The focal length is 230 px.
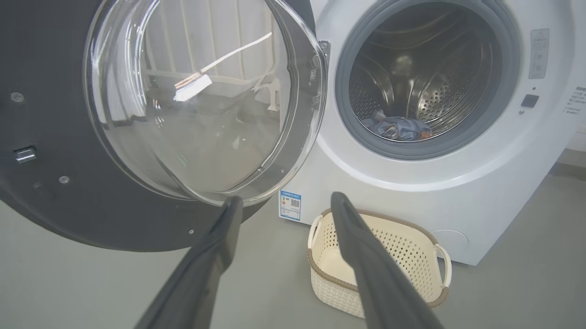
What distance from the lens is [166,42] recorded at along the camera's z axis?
0.20 metres

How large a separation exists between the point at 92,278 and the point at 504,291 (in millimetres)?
995

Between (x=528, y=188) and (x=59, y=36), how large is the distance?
0.71 metres

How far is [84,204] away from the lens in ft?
0.68

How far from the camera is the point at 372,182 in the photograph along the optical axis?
0.54 meters

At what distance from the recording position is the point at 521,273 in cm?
55.3

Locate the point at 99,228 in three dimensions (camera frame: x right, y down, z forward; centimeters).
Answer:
(-20.1, 7.0, 22.5)

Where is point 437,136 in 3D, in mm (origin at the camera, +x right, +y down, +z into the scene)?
(318, -53, 489)

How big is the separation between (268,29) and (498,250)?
2.683 ft

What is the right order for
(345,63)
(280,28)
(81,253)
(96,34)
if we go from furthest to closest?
(81,253)
(345,63)
(280,28)
(96,34)

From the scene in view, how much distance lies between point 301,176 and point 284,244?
0.658ft

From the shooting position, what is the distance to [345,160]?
1.789ft

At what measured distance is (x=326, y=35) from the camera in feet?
1.38

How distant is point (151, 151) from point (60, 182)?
0.08 metres

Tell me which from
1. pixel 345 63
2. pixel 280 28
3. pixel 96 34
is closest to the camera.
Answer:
pixel 96 34

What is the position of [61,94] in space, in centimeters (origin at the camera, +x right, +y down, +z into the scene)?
(-18.6, -5.4, 17.0)

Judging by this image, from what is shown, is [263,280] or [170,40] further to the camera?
[263,280]

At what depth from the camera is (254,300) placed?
19.51 inches

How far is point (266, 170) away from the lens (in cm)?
38.0

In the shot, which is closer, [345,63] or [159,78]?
[159,78]

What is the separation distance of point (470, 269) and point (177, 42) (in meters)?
0.78

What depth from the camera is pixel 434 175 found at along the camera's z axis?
49.5 cm
